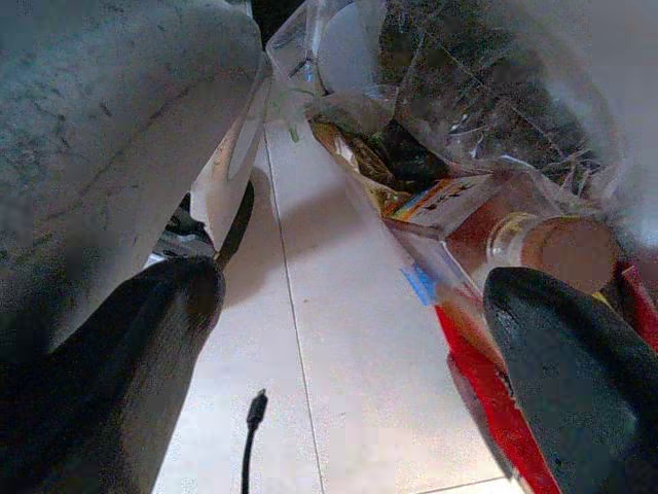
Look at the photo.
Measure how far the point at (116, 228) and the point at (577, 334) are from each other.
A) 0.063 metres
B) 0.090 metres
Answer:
B)
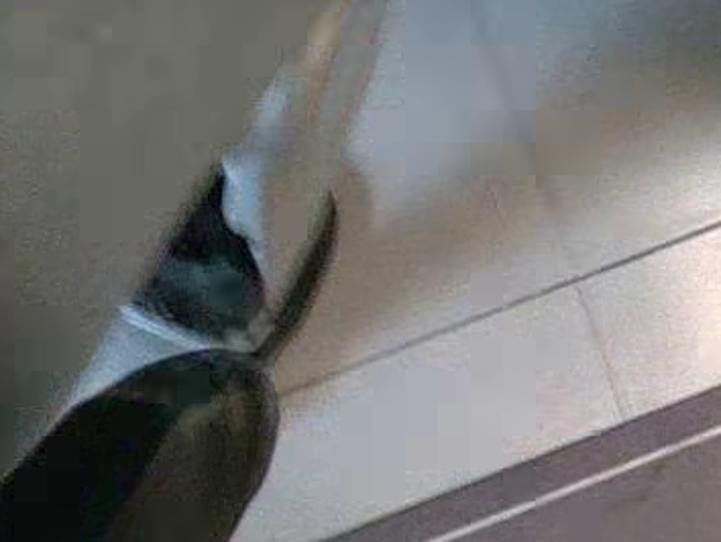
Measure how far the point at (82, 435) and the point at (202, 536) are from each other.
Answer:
0.017 metres
